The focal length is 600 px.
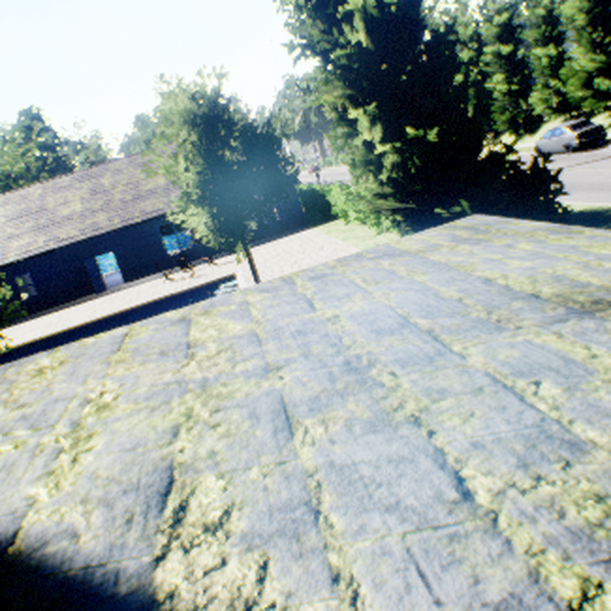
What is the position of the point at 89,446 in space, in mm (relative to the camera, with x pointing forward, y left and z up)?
(1972, 694, -441)

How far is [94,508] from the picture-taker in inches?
62.8

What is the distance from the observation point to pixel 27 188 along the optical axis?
3991cm

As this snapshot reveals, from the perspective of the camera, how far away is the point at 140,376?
2637mm

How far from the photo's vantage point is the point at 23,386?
2679 millimetres

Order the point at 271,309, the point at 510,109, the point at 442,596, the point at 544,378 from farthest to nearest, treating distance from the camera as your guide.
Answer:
the point at 510,109, the point at 271,309, the point at 544,378, the point at 442,596

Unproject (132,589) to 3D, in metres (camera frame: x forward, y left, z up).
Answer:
(1.27, 0.35, -0.56)

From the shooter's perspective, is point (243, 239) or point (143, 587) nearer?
point (143, 587)

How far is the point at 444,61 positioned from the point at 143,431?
13536 millimetres

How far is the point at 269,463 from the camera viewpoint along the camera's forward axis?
5.70 feet

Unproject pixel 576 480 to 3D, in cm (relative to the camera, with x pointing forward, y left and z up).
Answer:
(150, -64, -41)

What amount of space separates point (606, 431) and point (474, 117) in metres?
12.0

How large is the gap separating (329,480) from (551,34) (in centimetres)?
4660

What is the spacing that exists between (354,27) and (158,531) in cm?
1275

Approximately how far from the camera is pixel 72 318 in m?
30.4

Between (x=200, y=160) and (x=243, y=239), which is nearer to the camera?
(x=200, y=160)

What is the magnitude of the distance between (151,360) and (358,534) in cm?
174

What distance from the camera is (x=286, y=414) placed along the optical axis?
2.06m

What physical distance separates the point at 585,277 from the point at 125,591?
319 centimetres

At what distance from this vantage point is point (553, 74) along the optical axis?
41.0 m

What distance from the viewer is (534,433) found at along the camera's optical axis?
1.75m

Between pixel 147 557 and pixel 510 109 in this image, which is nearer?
pixel 147 557

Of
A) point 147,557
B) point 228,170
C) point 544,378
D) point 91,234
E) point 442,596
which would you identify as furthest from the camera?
point 91,234
